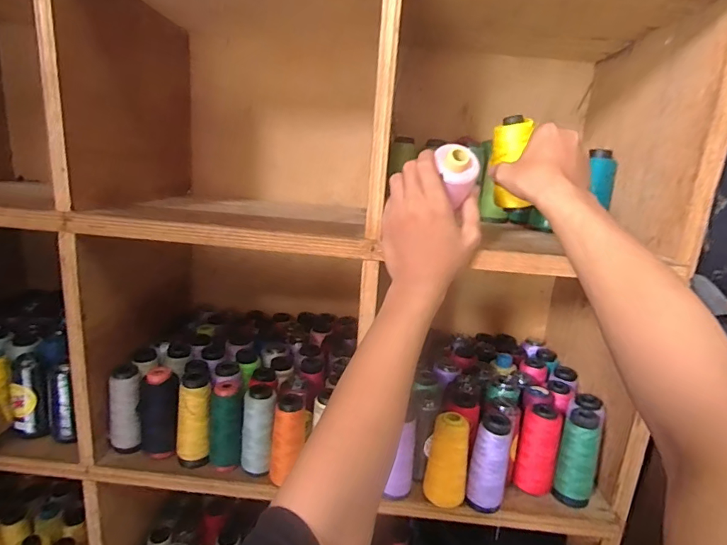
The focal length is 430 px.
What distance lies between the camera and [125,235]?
18.13 inches

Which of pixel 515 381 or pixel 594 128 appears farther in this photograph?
pixel 594 128

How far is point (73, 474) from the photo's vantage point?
52.7 centimetres

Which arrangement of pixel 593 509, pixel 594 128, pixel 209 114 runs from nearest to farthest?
1. pixel 593 509
2. pixel 594 128
3. pixel 209 114

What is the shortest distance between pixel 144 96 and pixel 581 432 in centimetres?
73.2

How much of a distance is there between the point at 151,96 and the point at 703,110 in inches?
26.92

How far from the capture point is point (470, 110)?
2.349 ft

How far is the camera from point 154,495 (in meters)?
0.641

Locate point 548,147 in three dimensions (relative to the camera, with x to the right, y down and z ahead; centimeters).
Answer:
(18.7, -12.7, 43.8)

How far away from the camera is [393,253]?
437 mm

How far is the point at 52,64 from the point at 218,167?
41.5cm

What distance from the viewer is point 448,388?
0.617 meters

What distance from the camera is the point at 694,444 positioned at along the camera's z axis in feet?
0.819

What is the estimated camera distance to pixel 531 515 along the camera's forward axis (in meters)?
0.529

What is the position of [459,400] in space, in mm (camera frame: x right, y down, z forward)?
(133, 178, 598)

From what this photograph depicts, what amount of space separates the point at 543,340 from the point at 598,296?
1.644ft

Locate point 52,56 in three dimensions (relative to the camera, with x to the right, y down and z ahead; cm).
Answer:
(-31.6, -21.9, 42.7)

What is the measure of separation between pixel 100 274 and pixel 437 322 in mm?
541

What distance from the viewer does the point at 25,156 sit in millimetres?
778

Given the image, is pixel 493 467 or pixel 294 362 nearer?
pixel 493 467

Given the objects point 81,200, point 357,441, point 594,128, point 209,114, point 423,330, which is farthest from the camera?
point 209,114

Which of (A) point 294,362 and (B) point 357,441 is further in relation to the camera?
(A) point 294,362

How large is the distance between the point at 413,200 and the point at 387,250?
0.193 feet
